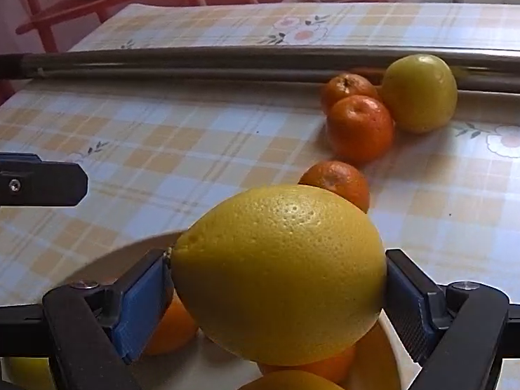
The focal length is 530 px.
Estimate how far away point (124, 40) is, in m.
0.574
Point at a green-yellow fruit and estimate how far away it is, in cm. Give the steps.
Location: (419, 85)
Opposite edges: (404, 56), (435, 129)
Apparent size = sqrt((435 - 404)^2 + (129 - 56)^2) = 79 px
Actual size ≈ 4.5 cm
Depth = focal length * actual size / apparent size = 530 * 4.5 / 79 = 30.2 cm
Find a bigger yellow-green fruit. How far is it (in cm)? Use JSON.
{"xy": [278, 272], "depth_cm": 12.1}
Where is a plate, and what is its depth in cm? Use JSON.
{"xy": [201, 373], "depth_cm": 21.5}
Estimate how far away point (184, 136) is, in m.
0.377
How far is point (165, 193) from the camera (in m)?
0.332
